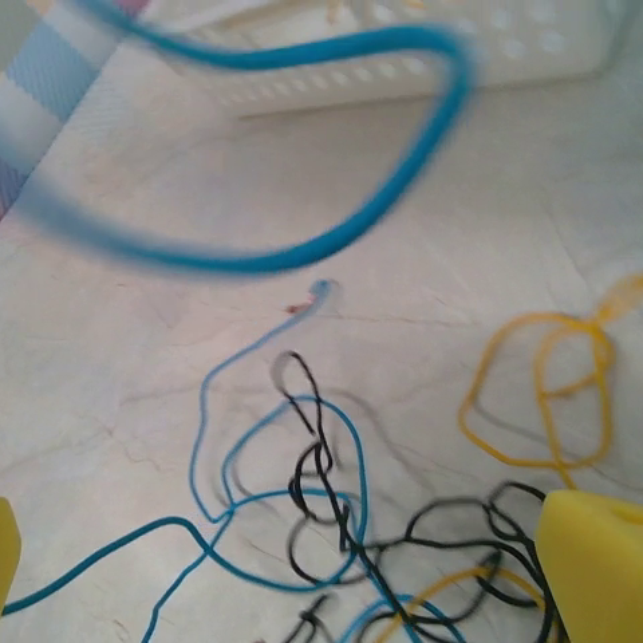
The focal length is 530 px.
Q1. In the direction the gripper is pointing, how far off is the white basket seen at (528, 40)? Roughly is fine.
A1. The white basket seen at (528, 40): 16cm.

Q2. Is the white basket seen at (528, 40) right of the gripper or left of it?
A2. Hmm, right.

